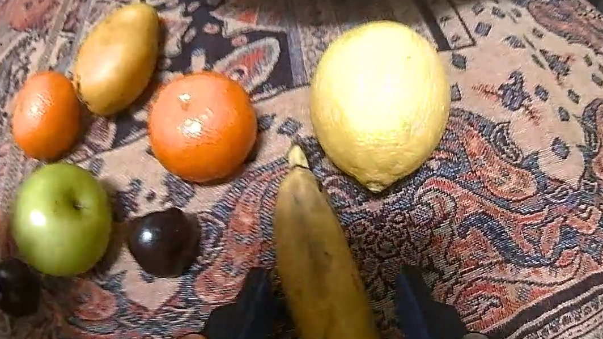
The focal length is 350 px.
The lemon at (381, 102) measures 6 centimetres across.
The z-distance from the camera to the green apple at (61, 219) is 10 centimetres.
